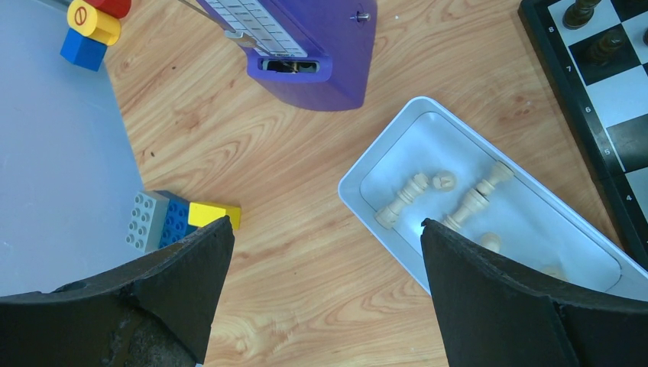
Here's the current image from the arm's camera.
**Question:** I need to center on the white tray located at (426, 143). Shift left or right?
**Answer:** Right.

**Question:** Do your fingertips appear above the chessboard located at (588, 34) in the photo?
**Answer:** No.

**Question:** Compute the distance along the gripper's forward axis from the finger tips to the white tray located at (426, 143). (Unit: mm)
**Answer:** Approx. 126 mm.

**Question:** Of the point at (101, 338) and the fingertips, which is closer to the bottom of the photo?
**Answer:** The point at (101, 338).

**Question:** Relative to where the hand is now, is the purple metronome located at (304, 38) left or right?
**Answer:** Left.

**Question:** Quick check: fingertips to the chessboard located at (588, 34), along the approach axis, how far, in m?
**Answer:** Approx. 0.145 m.

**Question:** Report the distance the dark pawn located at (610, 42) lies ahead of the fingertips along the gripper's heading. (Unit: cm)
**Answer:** Approx. 11.8 cm.

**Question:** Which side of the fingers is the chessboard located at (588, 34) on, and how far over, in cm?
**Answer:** 18.0 cm to the right.

